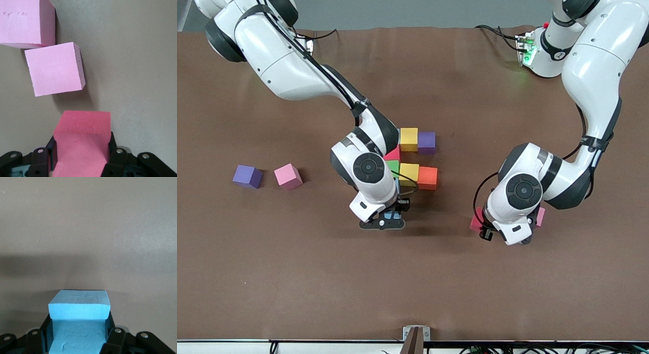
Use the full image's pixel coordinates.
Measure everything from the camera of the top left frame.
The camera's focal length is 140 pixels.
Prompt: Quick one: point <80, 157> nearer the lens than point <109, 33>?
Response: yes

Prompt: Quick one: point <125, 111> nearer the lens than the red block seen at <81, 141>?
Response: no

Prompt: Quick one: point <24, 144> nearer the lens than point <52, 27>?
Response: no

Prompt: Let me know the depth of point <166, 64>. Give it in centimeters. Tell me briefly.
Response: Looks like 22.5 centimetres.

